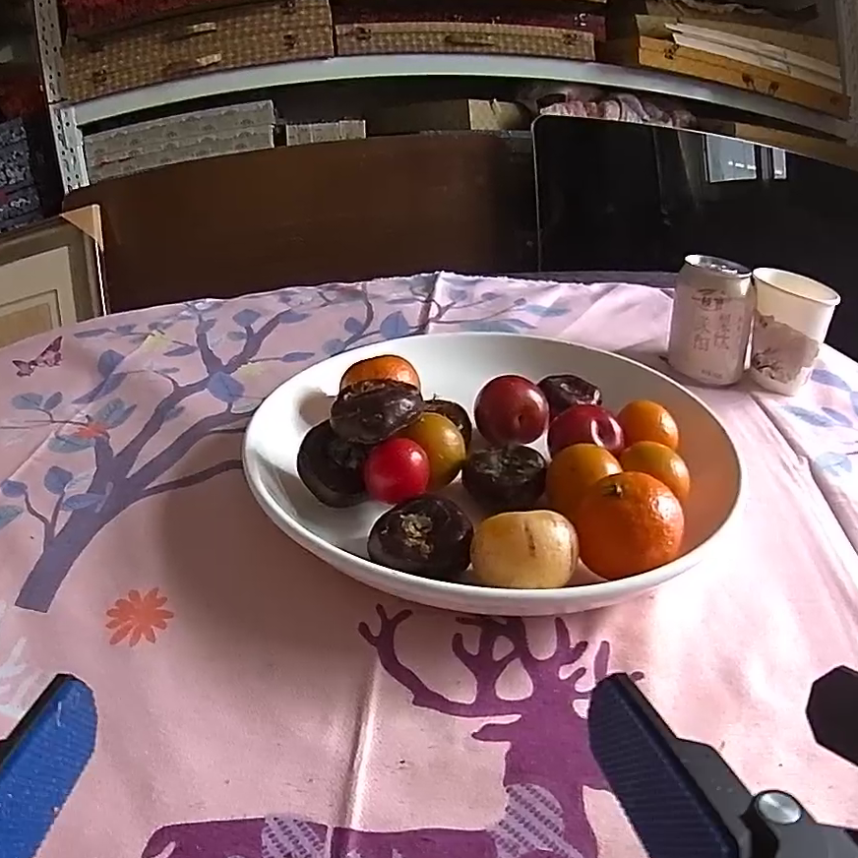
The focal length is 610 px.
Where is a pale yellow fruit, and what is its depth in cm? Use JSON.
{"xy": [524, 548], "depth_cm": 20.4}
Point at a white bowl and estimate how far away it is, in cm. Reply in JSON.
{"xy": [714, 427], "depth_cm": 28.2}
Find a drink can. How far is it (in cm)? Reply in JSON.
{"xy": [711, 319], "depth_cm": 36.1}
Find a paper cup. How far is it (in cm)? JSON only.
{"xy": [788, 329], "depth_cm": 33.6}
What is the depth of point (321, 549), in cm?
22.6
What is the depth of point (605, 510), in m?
0.21
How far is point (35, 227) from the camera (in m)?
1.01
